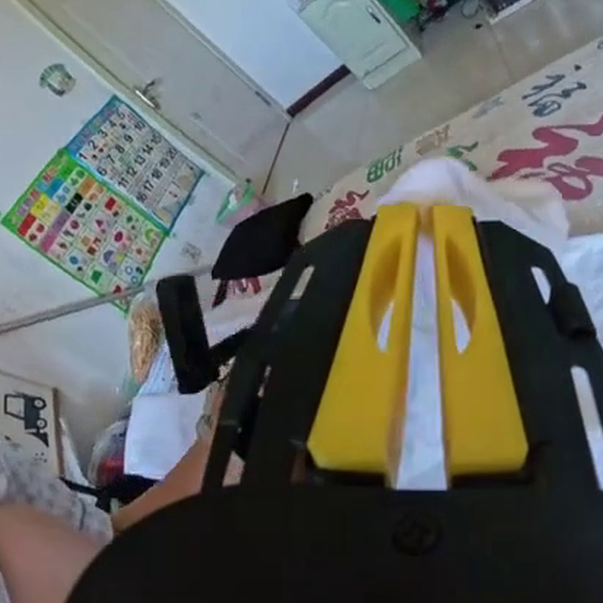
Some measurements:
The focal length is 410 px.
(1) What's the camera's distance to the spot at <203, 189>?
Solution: 2.31 m
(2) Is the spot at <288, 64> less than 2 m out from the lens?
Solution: no
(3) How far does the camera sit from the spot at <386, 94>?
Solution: 1.99 m
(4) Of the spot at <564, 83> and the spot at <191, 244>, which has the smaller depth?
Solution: the spot at <564, 83>
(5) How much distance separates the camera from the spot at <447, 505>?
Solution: 0.05 m
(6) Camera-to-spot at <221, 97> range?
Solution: 2.57 m
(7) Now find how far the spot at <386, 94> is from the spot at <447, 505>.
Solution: 2.29 m
